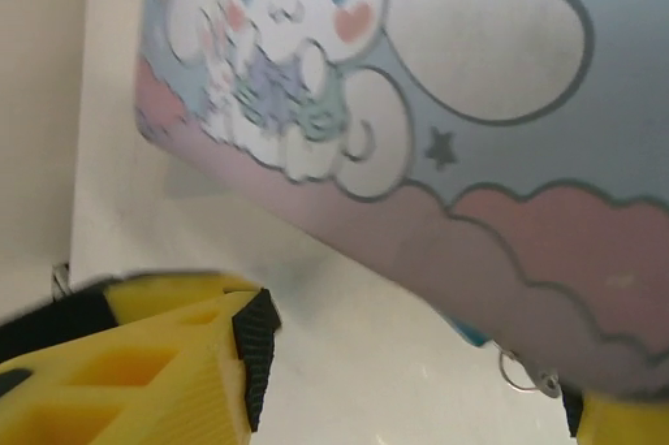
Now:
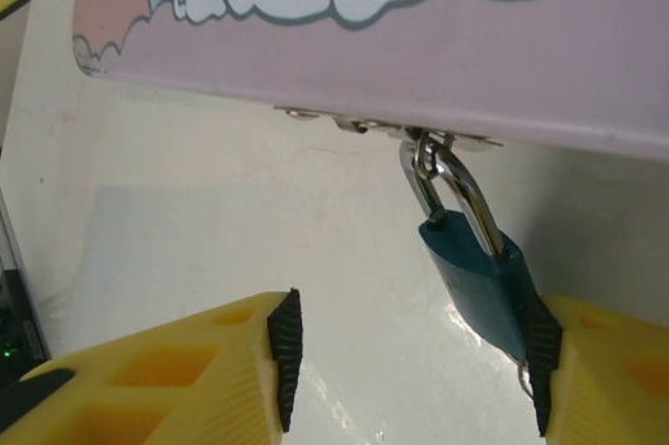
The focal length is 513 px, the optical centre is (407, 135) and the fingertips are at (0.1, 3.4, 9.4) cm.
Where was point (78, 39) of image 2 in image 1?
[138, 112]
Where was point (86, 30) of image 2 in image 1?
[144, 108]
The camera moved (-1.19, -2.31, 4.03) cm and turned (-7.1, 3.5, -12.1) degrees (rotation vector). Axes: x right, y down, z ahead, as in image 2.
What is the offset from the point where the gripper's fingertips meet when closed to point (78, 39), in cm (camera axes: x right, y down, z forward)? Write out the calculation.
Same point in image 1: (138, 112)
Lens distortion: small
Without the rotation = (138, 112) rotated by (7.1, -3.5, 12.1) degrees = (109, -17)
Parallax in y = -17 - 39 = -56 px
Pixels from centre = -17 - 135 = -152 px
Depth = (focal length * move down - pixels from centre * move ahead) / parallax = (513 * (-2.31) - (-152) * 4.03) / (-56) = (-1185.03 - (-612.56)) / (-56) = -572.47 / (-56) = 10.2 cm
Right of the camera = (x - centre x) * depth / focal length = (78 - 407) * 10.2 / 513 = -6.5 cm
Down from the camera = (y - centre y) * depth / focal length = (39 - 135) * 10.2 / 513 = -1.9 cm
Offset = (right, down, depth) - fingertips = (-6.5, -1.9, 10.2) - (0.1, 3.4, 9.4) = (-6.6, -5.3, 0.8) cm
Between the fingers? no
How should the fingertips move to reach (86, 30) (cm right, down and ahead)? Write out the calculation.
Same point in image 1: (144, 108)
Lens distortion: small
Without the rotation = (144, 108) rotated by (7.1, -3.5, 12.1) degrees = (116, -20)
Parallax in y = -20 - 30 = -50 px
Pixels from centre = -20 - 135 = -155 px
Depth = (focal length * move down - pixels from centre * move ahead) / parallax = (513 * (-2.31) - (-155) * 4.03) / (-50) = (-1185.03 - (-624.65)) / (-50) = -560.38 / (-50) = 11.2 cm
Right of the camera = (x - centre x) * depth / focal length = (86 - 407) * 11.2 / 513 = -7.0 cm
Down from the camera = (y - centre y) * depth / focal length = (30 - 135) * 11.2 / 513 = -2.3 cm
Offset = (right, down, depth) - fingertips = (-7.0, -2.3, 11.2) - (0.1, 3.4, 9.4) = (-7.1, -5.7, 1.8) cm
Between the fingers? no
